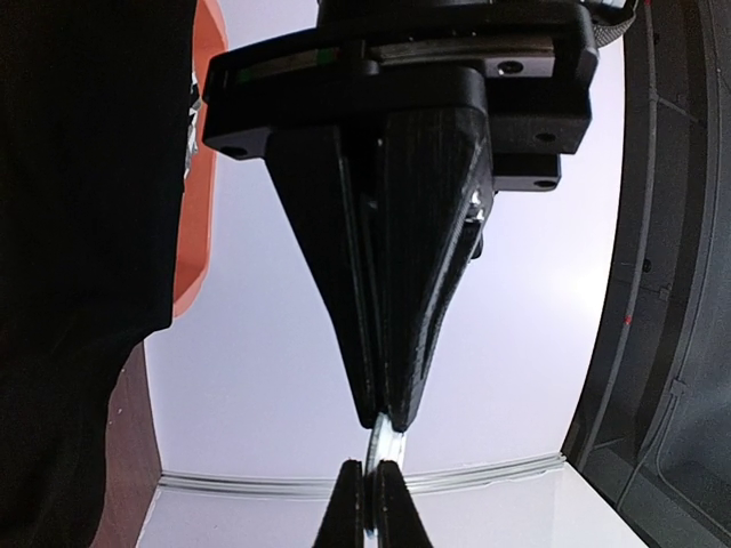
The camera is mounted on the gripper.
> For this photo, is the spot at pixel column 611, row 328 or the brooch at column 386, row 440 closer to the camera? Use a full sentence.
Between the spot at pixel column 611, row 328 and the brooch at column 386, row 440, the one that comes first in depth is the brooch at column 386, row 440.
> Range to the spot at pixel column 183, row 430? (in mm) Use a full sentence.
The depth of the spot at pixel column 183, row 430 is 640 millimetres.
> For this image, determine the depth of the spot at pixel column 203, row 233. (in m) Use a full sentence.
Relative to the camera, the spot at pixel column 203, row 233 sits at a depth of 0.572 metres.
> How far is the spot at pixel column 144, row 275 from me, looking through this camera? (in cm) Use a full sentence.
The distance between the lens and the spot at pixel column 144, row 275 is 32.0 centimetres.
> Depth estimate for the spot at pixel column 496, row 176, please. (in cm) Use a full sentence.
The spot at pixel column 496, row 176 has a depth from the camera of 11.2 centimetres.
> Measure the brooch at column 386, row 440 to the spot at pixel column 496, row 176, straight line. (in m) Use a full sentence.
Between the brooch at column 386, row 440 and the spot at pixel column 496, row 176, the distance is 0.082 metres.
